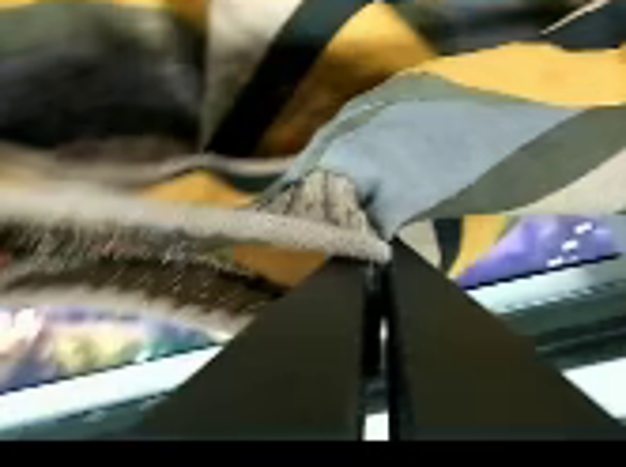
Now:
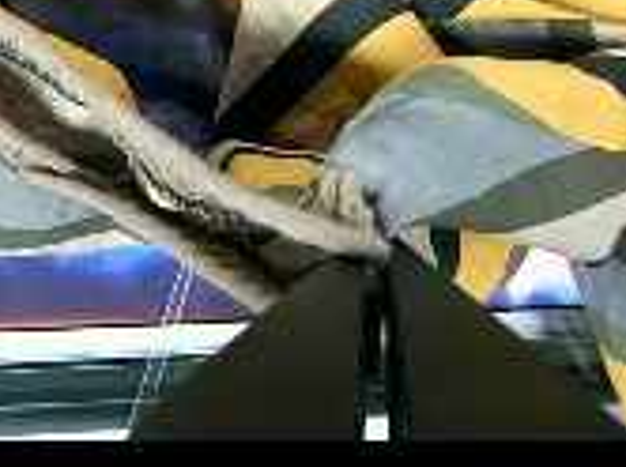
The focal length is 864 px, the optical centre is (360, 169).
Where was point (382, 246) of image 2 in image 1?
moved
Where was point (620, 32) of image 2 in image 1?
out of view
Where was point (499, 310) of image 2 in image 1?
[541, 273]
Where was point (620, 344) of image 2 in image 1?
out of view
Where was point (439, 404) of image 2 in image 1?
on the gripper
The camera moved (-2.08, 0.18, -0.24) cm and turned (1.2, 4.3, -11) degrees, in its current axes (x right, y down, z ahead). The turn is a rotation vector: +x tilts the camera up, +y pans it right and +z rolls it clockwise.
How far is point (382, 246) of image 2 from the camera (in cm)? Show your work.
Same point in image 1: it moved, so can't triangulate
Depth by eye: about 15.0 cm
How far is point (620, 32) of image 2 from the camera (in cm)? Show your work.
Same point in image 1: out of view, so can't triangulate
Depth by eye: about 27.9 cm
